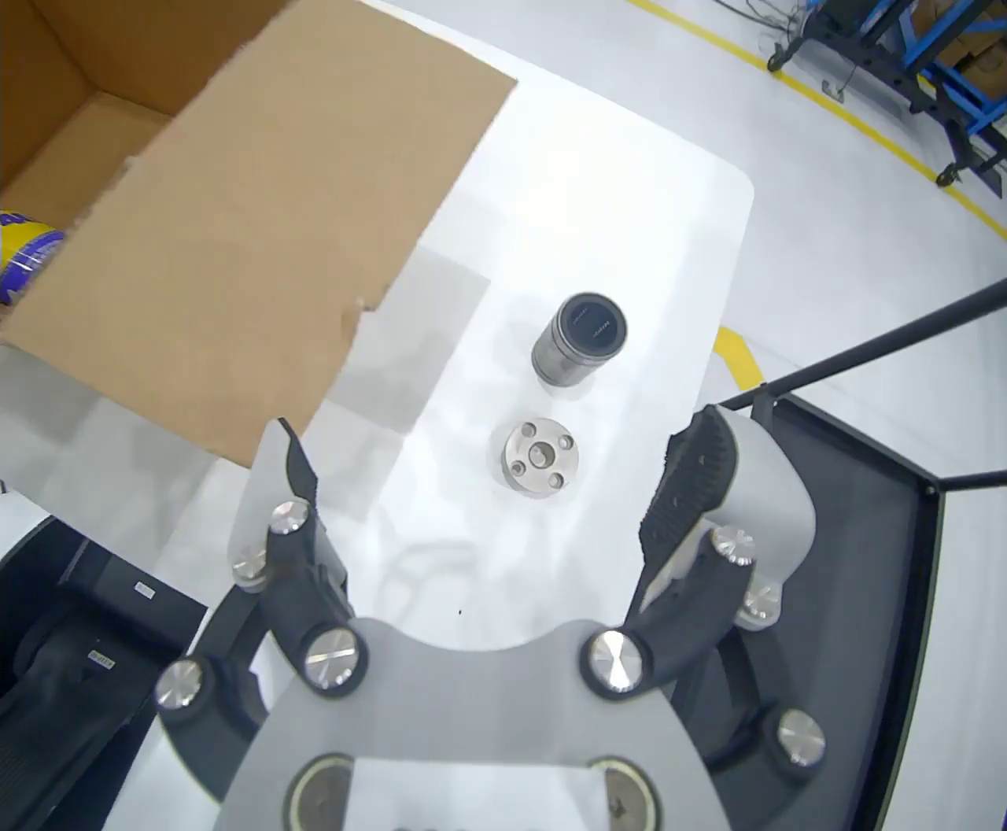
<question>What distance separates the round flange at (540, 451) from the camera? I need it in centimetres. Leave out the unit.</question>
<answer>29.1</answer>
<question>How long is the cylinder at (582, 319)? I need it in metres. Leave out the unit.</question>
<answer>0.080</answer>
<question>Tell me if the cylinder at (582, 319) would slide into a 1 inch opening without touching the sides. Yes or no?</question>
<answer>No.</answer>
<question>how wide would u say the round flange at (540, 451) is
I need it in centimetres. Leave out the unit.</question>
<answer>5.8</answer>
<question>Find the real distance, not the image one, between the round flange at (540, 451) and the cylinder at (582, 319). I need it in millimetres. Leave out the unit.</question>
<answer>105</answer>
